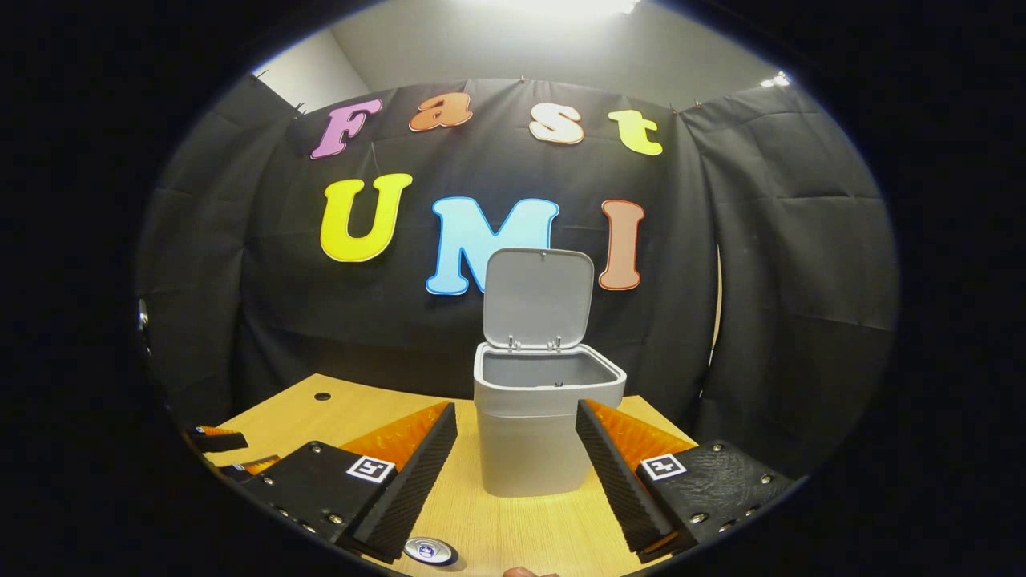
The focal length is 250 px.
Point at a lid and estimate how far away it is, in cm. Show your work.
Location: (539, 279)
Edge pixels: (484, 295), (590, 301)
Apparent size = √((590 - 484)² + (301 - 295)²) = 106 px
True size ≈ 19.2 cm
Distance = focal length × true size / apparent size = 250 × 19.2 / 106 = 45.3 cm
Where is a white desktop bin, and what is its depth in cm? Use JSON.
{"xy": [539, 371], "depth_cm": 46.6}
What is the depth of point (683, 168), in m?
0.662
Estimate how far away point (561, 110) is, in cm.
65.6
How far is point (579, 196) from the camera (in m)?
0.670
